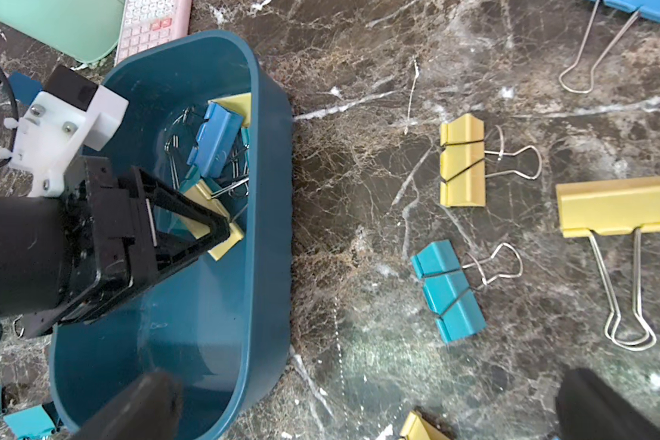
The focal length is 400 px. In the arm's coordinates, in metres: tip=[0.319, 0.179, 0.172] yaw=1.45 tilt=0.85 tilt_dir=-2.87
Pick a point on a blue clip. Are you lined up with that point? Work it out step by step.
Blue clip: at (219, 129)
Where the gripper would land if it went straight down: (468, 341)
Offset right in the image: about -0.173 m
Offset up in the image: about 0.136 m
Image right, in the arm's axes = (cos(yaw), sin(yaw)) = (cos(1.45), sin(1.45)) = (0.121, 0.993)
Image up, in the arm's axes = (-sin(yaw), cos(yaw)) = (-0.993, 0.121)
Move = offset right * image right + offset up * image up = -0.173 * (0.121, 0.993) + 0.136 * (-0.993, 0.121) = (-0.156, -0.155) m
Target = tip + move = (0.319, 0.179) + (-0.156, -0.155) = (0.163, 0.024) m
Distance to move = sqrt((-0.156)^2 + (-0.155)^2) = 0.220 m
Lined up (within 0.02 m)? 0.220 >= 0.02, so no
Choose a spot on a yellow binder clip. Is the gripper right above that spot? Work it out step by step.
Yellow binder clip: at (625, 206)
Where the gripper would land if it went straight down: (468, 341)
Offset right in the image: about 0.086 m
Offset up in the image: about 0.065 m
Image right, in the arm's axes = (cos(yaw), sin(yaw)) = (cos(1.45), sin(1.45)) = (0.121, 0.993)
Image up, in the arm's axes = (-sin(yaw), cos(yaw)) = (-0.993, 0.121)
Move = offset right * image right + offset up * image up = 0.086 * (0.121, 0.993) + 0.065 * (-0.993, 0.121) = (-0.054, 0.093) m
Target = tip + move = (0.319, 0.179) + (-0.054, 0.093) = (0.265, 0.272) m
Distance to move = sqrt((-0.054)^2 + 0.093^2) = 0.108 m
Lined up (within 0.02 m)? 0.108 >= 0.02, so no
